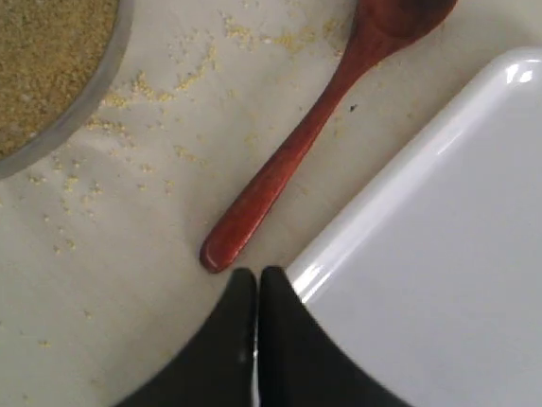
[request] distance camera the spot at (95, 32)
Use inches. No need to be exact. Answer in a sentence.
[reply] From the viewpoint of this photo, the spot at (95, 32) is 6 in away.
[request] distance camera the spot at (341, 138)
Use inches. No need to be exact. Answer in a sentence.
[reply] From the viewpoint of this photo, the spot at (341, 138) is 8 in away.
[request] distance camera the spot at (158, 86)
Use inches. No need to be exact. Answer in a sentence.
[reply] From the viewpoint of this photo, the spot at (158, 86) is 8 in away.
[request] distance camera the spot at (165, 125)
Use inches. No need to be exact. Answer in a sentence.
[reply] From the viewpoint of this photo, the spot at (165, 125) is 8 in away.
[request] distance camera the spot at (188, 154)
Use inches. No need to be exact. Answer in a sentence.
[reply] From the viewpoint of this photo, the spot at (188, 154) is 8 in away.
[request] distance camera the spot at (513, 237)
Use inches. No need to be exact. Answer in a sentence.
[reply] From the viewpoint of this photo, the spot at (513, 237) is 9 in away.
